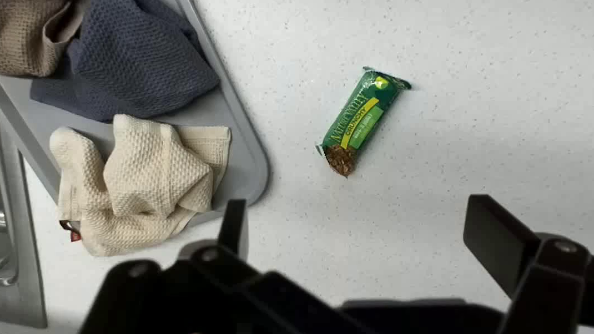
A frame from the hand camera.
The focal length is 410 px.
**Question:** How far is pixel <85, 87> from me, looking through this camera?
(1) 46.1 cm
(2) 67.8 cm
**Answer:** 1

**Question:** How far back from the lens is pixel <427, 99>?
(1) 45.8 cm
(2) 12.4 cm
(3) 6.4 cm
(4) 23.8 cm
**Answer:** 1

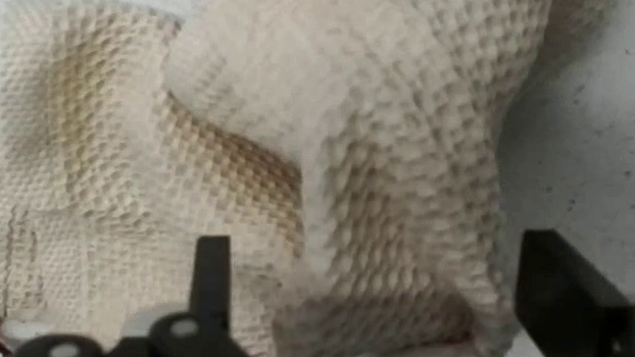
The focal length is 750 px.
**Question:** How far is pixel <117, 235> from me, looking through this camera?
(1) 27.2 cm
(2) 14.9 cm
**Answer:** 1

**Question:** How far back from the lens is pixel <385, 290>?
(1) 19.3 cm
(2) 35.3 cm
**Answer:** 1

